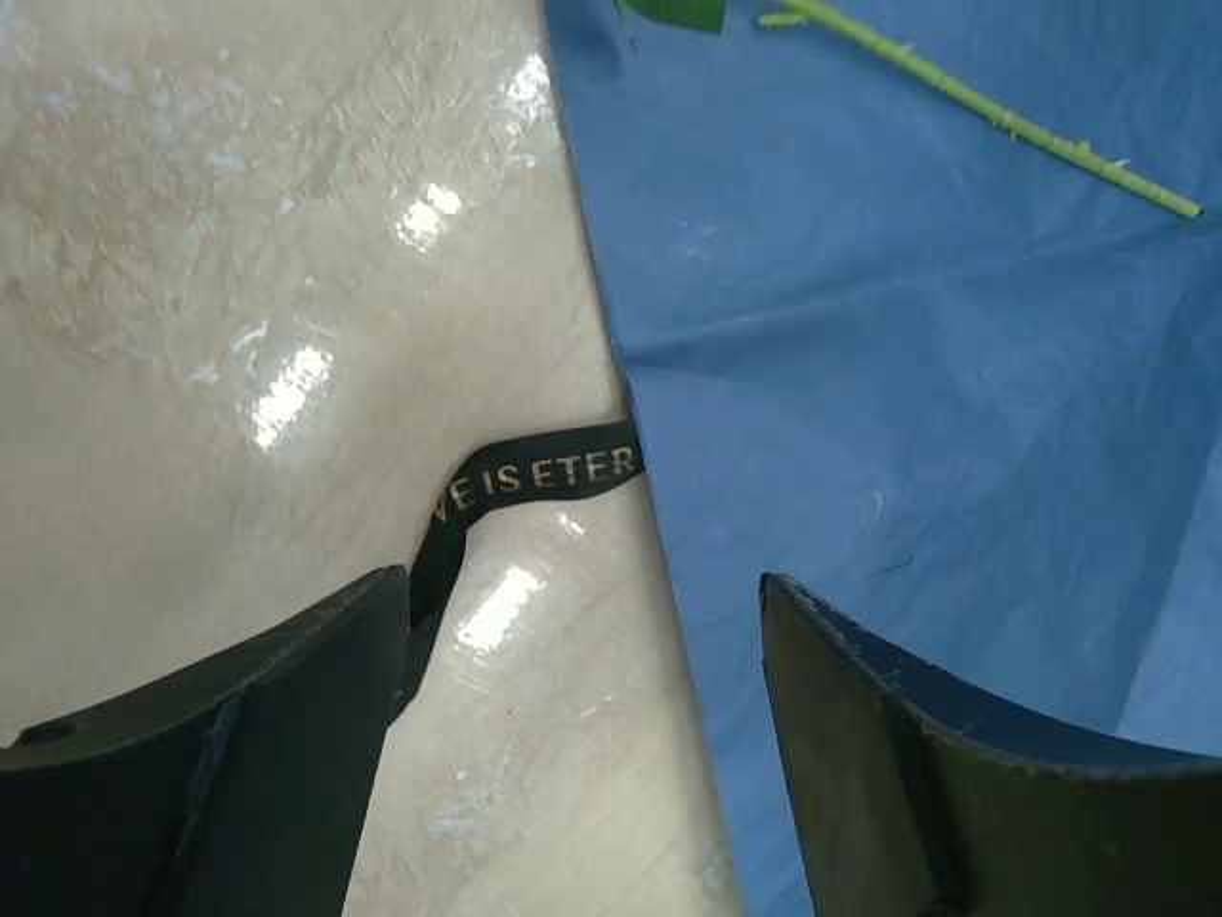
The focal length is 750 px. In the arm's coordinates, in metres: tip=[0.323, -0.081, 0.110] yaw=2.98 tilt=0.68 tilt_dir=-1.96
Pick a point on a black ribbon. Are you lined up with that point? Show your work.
Black ribbon: pixel (579, 463)
Spot straight below the gripper: (541, 489)
Offset right in the image ≈ 0.012 m
Offset up in the image ≈ 0.009 m
Image right, in the arm's axes = (cos(yaw), sin(yaw)) = (cos(2.98), sin(2.98)) = (-0.987, 0.161)
Image up, in the arm's axes = (-sin(yaw), cos(yaw)) = (-0.161, -0.987)
Move = offset right × image right + offset up × image up = 0.012 × (-0.987, 0.161) + 0.009 × (-0.161, -0.987) = (-0.013, -0.007) m
Goal = tip + move = (0.323, -0.081) + (-0.013, -0.007) = (0.310, -0.088) m
Distance to move = √((-0.013)² + (-0.007)²) = 0.015 m
Lined up (within 0.02 m)? 0.015 < 0.02, so yes
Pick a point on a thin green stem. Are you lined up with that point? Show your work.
Thin green stem: pixel (1072, 151)
Spot straight below the gripper: (541, 489)
Offset right in the image ≈ 0.188 m
Offset up in the image ≈ 0.114 m
Image right, in the arm's axes = (cos(yaw), sin(yaw)) = (cos(2.98), sin(2.98)) = (-0.987, 0.161)
Image up, in the arm's axes = (-sin(yaw), cos(yaw)) = (-0.161, -0.987)
Move = offset right × image right + offset up × image up = 0.188 × (-0.987, 0.161) + 0.114 × (-0.161, -0.987) = (-0.204, -0.082) m
Goal = tip + move = (0.323, -0.081) + (-0.204, -0.082) = (0.119, -0.163) m
Distance to move = √((-0.204)² + (-0.082)²) = 0.220 m
Lined up (within 0.02 m)? 0.220 ≥ 0.02, so no
